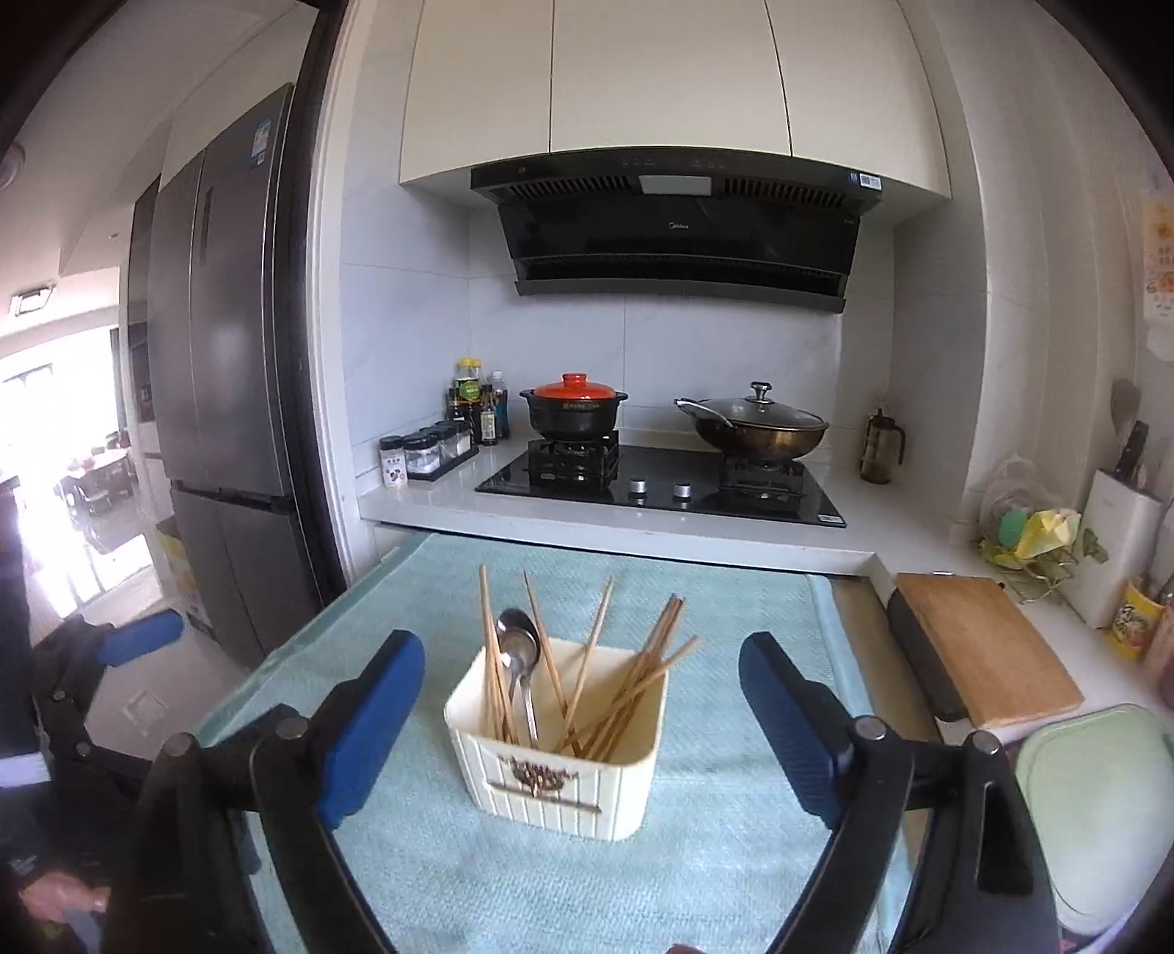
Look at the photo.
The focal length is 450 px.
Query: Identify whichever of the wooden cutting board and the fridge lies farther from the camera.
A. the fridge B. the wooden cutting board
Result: A
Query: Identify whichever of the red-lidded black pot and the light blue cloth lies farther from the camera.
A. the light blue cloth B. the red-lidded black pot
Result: B
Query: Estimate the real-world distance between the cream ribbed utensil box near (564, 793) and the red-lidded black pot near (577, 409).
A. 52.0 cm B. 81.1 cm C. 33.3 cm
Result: B
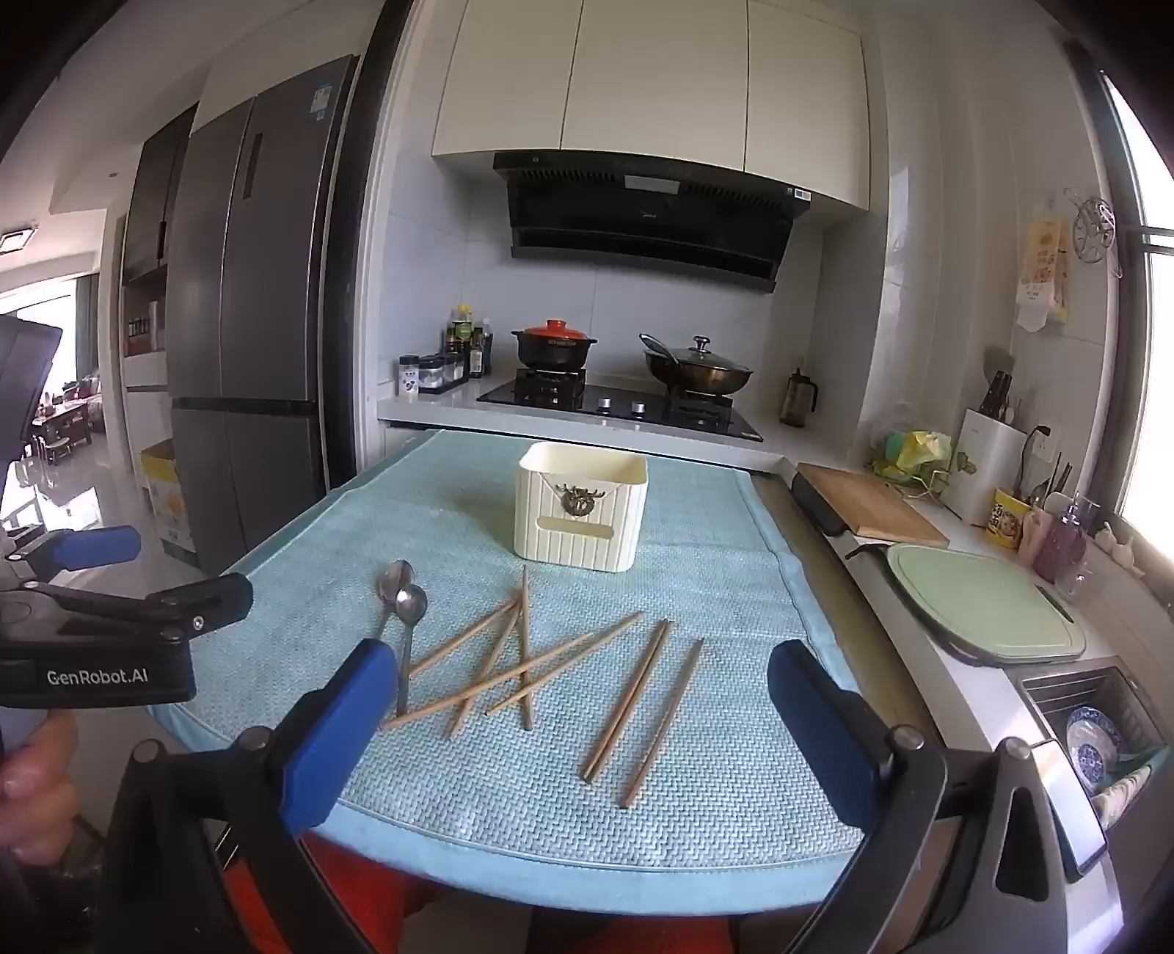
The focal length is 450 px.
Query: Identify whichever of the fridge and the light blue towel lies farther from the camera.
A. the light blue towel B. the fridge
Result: B
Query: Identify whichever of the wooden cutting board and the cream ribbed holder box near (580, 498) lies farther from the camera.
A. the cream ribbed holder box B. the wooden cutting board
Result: B
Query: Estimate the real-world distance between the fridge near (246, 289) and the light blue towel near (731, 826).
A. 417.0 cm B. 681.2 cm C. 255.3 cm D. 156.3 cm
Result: D
